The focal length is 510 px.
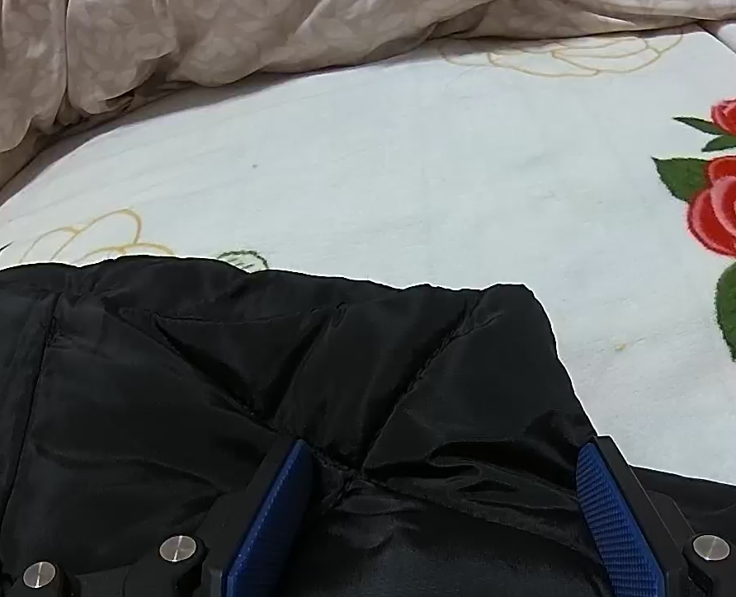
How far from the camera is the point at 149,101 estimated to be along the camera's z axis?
0.43m

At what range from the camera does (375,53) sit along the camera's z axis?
35.4 centimetres

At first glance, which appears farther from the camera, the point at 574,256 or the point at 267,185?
the point at 267,185

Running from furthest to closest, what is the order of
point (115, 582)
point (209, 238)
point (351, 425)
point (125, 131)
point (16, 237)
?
point (125, 131) → point (16, 237) → point (209, 238) → point (351, 425) → point (115, 582)

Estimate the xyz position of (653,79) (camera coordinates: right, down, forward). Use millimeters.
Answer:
(168, -138, 253)

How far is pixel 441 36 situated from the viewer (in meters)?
0.36

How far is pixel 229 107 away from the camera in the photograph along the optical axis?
35.8cm

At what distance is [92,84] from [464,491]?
47.1 centimetres

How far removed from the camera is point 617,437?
0.425ft

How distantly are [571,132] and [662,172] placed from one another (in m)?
0.06

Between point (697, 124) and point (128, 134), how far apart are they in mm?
419

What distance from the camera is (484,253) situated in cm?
19.3

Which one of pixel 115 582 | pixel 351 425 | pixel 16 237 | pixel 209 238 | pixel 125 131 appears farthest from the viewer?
pixel 125 131

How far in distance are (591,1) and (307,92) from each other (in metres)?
0.22

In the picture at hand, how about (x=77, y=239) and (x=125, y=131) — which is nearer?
(x=77, y=239)

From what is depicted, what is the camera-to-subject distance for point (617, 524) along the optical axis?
7.9cm

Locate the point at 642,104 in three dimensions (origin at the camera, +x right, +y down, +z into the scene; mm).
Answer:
(148, -111, 237)

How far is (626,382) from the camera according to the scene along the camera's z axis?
0.14m

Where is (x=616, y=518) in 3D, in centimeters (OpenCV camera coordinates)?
(4.5, 4.1, 8.0)

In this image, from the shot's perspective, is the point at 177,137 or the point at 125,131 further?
the point at 125,131

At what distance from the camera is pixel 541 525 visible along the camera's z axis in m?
0.10

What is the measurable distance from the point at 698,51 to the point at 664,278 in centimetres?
22.4

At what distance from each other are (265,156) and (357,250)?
11.3 cm
